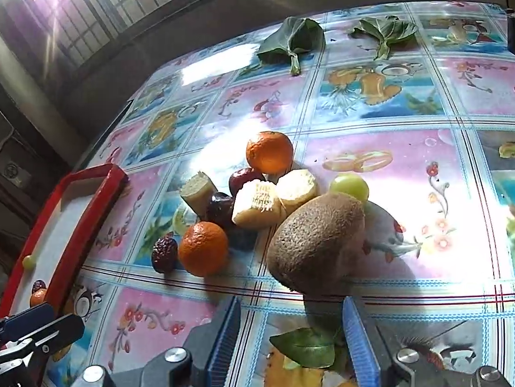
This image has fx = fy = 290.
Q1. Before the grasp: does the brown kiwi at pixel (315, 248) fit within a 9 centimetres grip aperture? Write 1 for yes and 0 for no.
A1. 1

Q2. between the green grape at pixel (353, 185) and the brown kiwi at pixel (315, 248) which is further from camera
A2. The green grape

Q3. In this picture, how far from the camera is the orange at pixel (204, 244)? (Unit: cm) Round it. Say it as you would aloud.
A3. Seventeen centimetres

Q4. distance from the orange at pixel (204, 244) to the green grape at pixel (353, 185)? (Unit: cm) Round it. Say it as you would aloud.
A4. Ten centimetres

